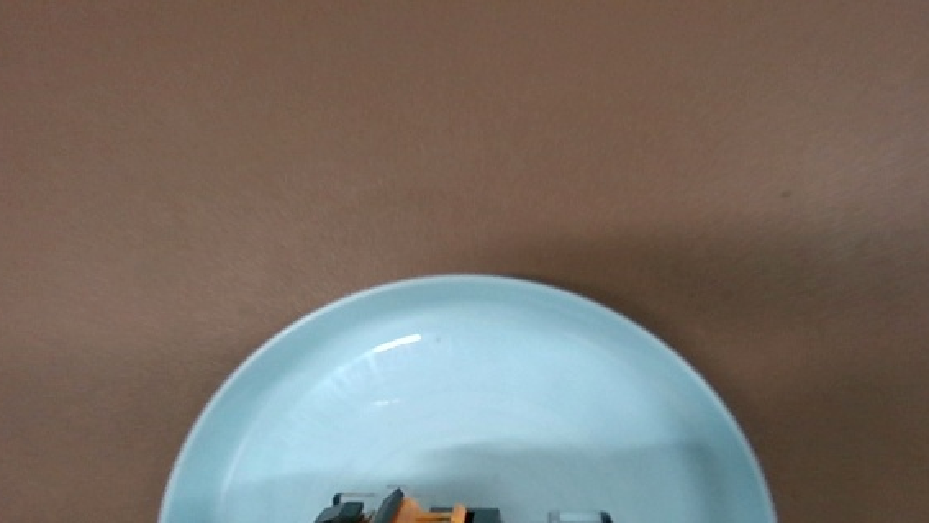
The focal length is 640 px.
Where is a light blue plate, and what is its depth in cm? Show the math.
Location: (510, 395)
Endpoints: (183, 451), (759, 470)
Apparent size = sqrt((759 - 183)^2 + (470 - 451)^2) = 576 px
True size ≈ 16.8 cm
Depth = focal length * true size / apparent size = 640 * 16.8 / 576 = 18.7 cm
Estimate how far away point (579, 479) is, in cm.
19.8
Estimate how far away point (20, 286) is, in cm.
20.0
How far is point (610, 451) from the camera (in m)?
0.196
